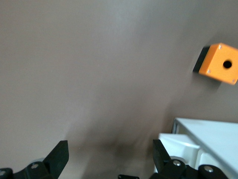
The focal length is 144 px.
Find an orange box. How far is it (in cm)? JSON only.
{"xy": [219, 63], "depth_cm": 32.8}
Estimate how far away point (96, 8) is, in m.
0.360
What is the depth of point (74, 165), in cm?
44.7
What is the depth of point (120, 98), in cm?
40.6
